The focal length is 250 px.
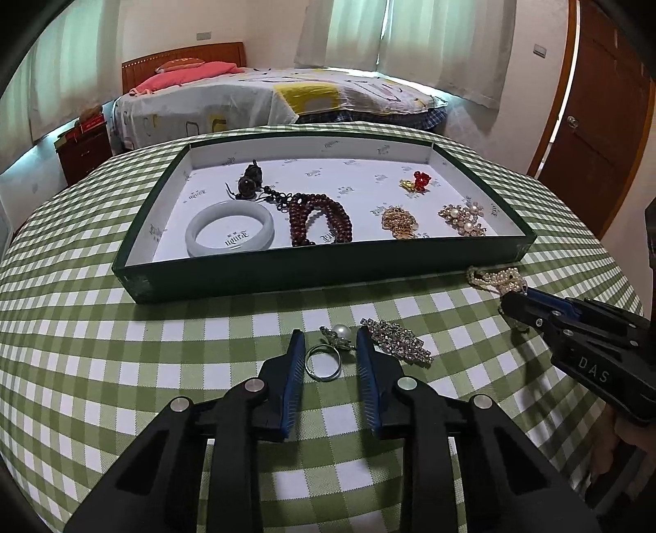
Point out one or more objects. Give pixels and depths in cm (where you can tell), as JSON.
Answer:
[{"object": "bed", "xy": [267, 98], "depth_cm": 45.6}, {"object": "green tray", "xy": [328, 274], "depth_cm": 15.0}, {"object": "wooden door", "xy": [594, 122]}, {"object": "rhinestone brooch", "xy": [395, 340], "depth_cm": 13.2}, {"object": "silver pearl ring", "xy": [325, 361]}, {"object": "jade bangle", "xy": [229, 228]}]

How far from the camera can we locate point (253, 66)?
1881 millimetres

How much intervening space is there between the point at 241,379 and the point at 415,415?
0.087 meters

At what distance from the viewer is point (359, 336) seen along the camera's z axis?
11.5 cm

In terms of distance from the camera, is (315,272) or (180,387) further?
(315,272)

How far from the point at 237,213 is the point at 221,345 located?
0.118 m

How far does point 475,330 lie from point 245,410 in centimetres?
14.7

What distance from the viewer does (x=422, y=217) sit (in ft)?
0.741

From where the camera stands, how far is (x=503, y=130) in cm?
118.6

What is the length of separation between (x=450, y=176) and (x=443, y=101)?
155.3cm

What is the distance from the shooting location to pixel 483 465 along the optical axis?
0.041 m

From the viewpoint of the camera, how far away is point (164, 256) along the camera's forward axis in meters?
0.159

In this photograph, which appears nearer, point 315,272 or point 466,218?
point 315,272

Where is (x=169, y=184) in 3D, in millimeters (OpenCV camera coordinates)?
(-155, -86, 193)

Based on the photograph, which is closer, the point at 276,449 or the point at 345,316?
the point at 276,449

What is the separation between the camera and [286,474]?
0.084 m

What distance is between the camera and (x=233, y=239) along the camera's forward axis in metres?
0.178

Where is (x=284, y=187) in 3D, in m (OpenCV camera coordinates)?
(-0.047, -0.086, 0.235)
